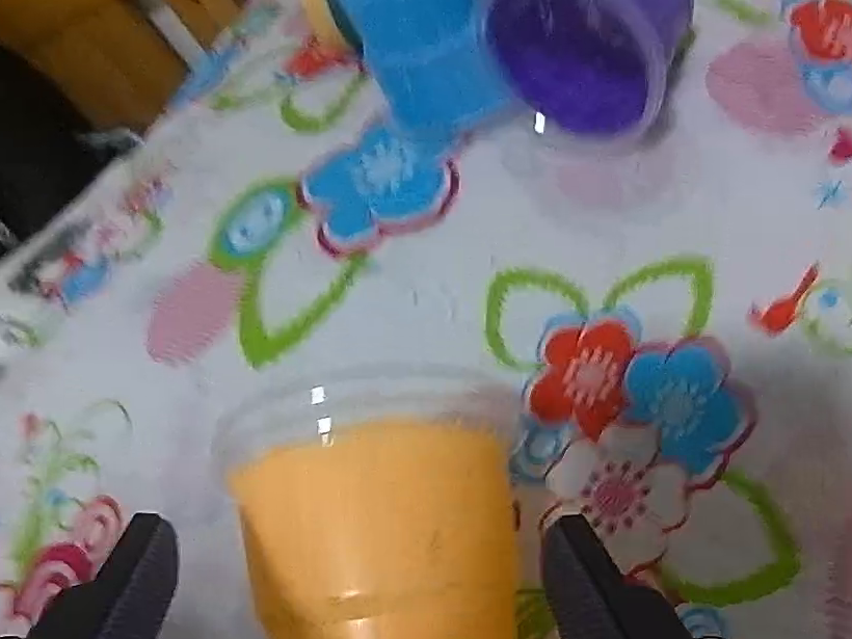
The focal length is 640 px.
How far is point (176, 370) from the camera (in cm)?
27.0
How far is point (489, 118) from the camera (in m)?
0.254
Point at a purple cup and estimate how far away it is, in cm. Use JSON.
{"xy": [584, 35], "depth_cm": 23.3}
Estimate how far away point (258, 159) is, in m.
0.332
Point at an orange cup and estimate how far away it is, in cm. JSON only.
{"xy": [371, 490], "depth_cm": 11.8}
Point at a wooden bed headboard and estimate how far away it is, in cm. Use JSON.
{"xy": [77, 17], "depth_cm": 74.3}
